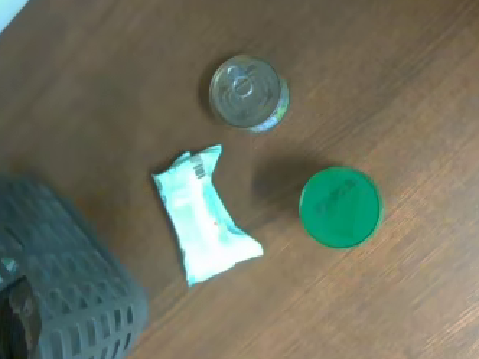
**Question:** What's the grasp width for the green-lidded jar?
A) 10.7 cm B) 6.6 cm C) 17.4 cm D) 4.0 cm
**Answer:** B)

**Question:** What width must the gripper clear to close on the round silver tin can?
A) 2.3 cm B) 15.3 cm C) 4.3 cm D) 8.1 cm
**Answer:** D)

**Question:** Is the green-lidded jar nearer the camera than the round silver tin can, or is it the reverse?
A) the green-lidded jar B) the round silver tin can
**Answer:** A)

